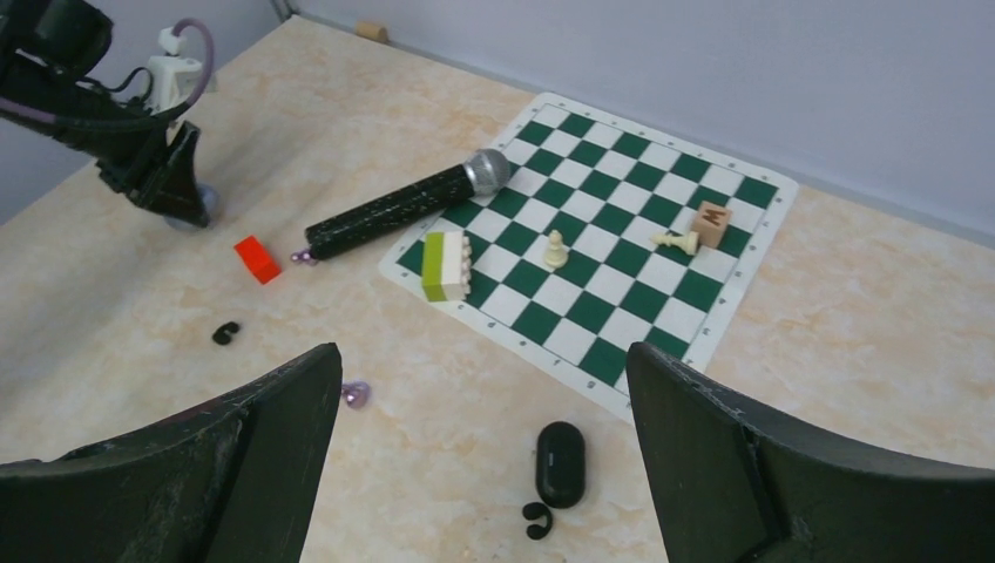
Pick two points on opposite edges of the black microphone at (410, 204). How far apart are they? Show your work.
True size ≈ 25.8 cm
Edges: (292, 258), (507, 161)
Apparent size = √((507 − 292)² + (258 − 161)²) = 236 px
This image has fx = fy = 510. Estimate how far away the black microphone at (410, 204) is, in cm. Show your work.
Distance = focal length × true size ÷ apparent size = 510 × 25.8 ÷ 236 = 55.8 cm
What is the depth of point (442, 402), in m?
0.456
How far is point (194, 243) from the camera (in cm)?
59.4
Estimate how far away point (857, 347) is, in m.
0.443
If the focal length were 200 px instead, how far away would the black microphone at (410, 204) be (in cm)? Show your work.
Distance = focal length × true size ÷ apparent size = 200 × 25.8 ÷ 236 = 21.9 cm
